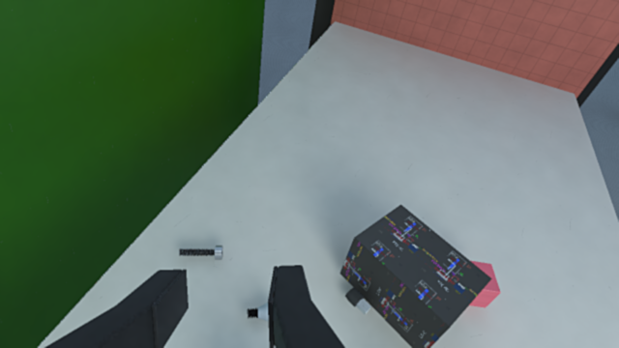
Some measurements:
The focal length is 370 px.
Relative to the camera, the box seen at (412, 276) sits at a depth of 42.3 centimeters.
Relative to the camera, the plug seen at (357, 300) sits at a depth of 47.0 centimeters.
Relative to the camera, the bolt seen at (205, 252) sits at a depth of 48.8 centimeters.
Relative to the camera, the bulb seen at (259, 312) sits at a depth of 43.6 centimeters.
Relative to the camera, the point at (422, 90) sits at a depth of 91.3 centimeters.
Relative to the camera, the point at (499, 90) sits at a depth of 97.6 centimeters.
